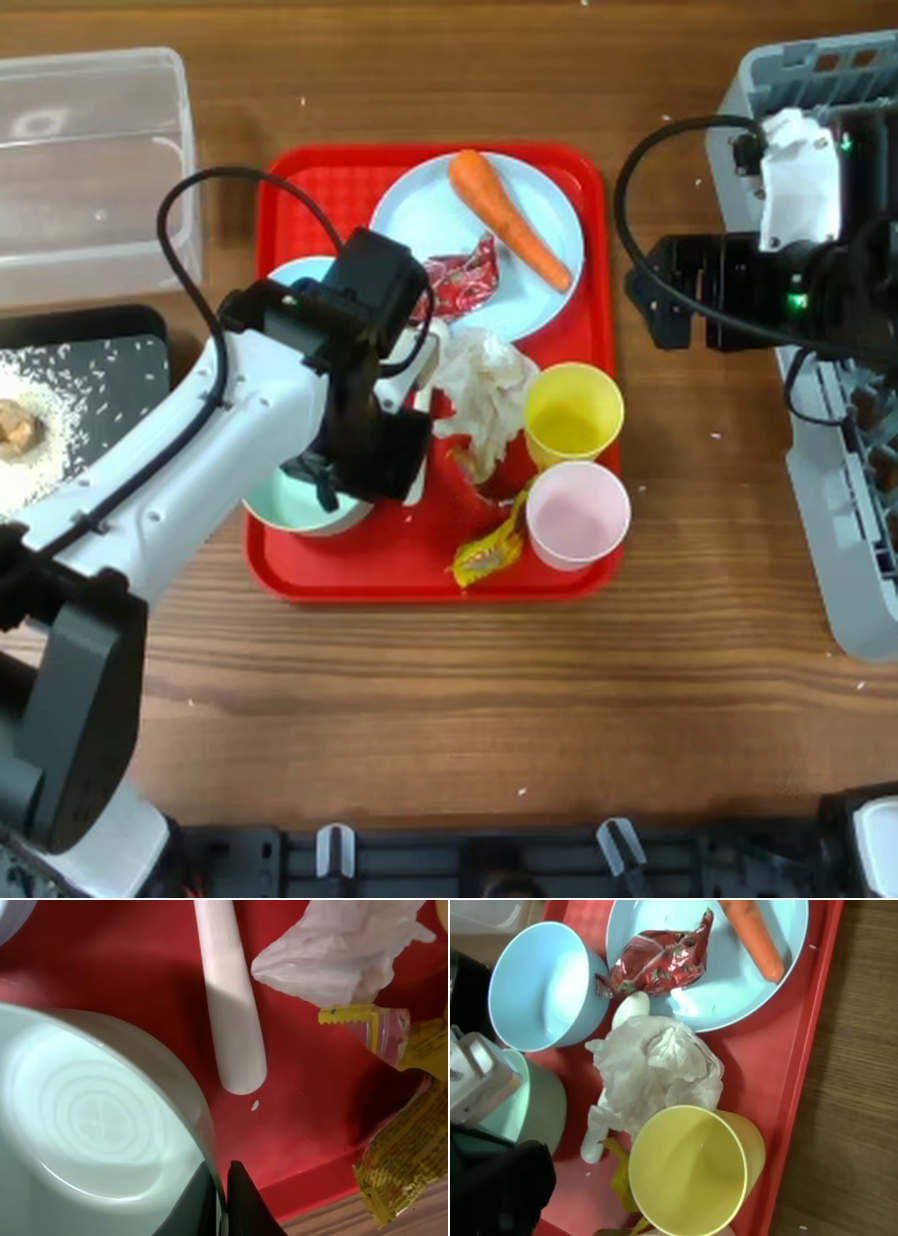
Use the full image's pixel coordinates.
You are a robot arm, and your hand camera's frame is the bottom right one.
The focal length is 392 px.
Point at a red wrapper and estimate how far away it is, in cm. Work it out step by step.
Location: (657, 965)
Edges: (647, 930), (668, 993)
Size in pixels = √((668 - 647)² + (993 - 930)²) = 66 px
Real size ≈ 5.5 cm
Depth = focal length × real size / size in pixels = 392 × 5.5 / 66 = 32.7 cm
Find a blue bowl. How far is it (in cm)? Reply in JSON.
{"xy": [549, 983], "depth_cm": 39.0}
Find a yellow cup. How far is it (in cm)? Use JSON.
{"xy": [689, 1171], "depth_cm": 28.1}
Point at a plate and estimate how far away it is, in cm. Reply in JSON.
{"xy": [657, 905], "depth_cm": 36.5}
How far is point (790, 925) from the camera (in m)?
0.313
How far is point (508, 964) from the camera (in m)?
0.364
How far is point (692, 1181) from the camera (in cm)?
28.0
